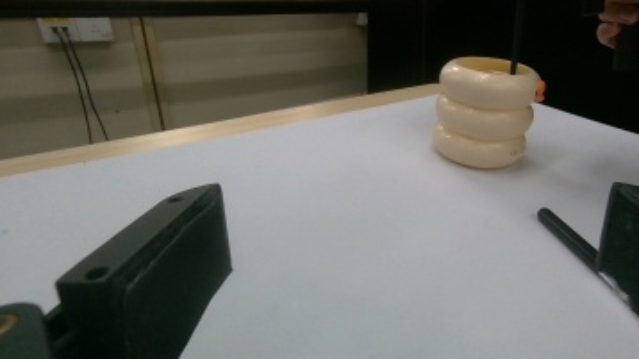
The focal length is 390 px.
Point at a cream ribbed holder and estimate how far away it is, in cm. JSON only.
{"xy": [486, 111], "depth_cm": 37.8}
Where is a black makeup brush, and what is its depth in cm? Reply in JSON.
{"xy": [566, 236], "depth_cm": 30.0}
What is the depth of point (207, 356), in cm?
19.9
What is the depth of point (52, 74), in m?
1.145
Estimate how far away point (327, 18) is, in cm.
173.0
